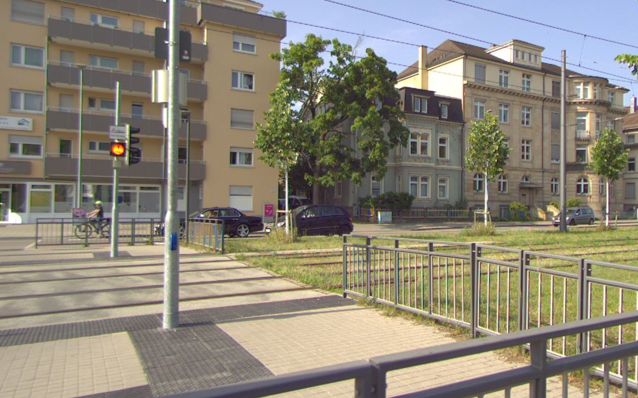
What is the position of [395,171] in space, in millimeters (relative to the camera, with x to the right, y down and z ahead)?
(7096, -2450, 43579)

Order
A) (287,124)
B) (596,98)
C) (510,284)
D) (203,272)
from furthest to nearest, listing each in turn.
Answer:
(596,98), (287,124), (203,272), (510,284)

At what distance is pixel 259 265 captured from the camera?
1112 cm

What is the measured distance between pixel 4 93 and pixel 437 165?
3440 centimetres

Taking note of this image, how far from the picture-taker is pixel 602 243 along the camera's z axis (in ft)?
55.3

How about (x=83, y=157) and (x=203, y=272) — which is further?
(x=83, y=157)

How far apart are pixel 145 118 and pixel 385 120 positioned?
67.4 ft

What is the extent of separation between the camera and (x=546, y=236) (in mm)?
19320

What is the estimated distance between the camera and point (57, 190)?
3320 centimetres

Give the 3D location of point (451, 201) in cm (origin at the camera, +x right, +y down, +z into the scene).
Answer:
(1340, 23, 4700)

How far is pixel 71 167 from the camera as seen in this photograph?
3165cm

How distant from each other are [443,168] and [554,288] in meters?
39.6

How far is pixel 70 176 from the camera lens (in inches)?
1308

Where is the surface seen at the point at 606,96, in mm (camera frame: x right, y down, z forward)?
(37281, -12734, 58310)

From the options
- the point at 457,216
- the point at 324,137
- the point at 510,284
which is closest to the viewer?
the point at 510,284

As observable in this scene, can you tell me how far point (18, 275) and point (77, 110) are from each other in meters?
24.8

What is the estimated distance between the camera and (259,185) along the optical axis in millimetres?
36966

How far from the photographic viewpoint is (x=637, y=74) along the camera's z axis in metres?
6.17

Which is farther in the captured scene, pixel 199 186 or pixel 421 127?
pixel 421 127

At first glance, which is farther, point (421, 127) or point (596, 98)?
point (596, 98)

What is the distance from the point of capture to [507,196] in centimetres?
5039

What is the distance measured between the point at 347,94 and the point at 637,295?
101 feet

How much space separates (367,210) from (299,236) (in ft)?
79.4
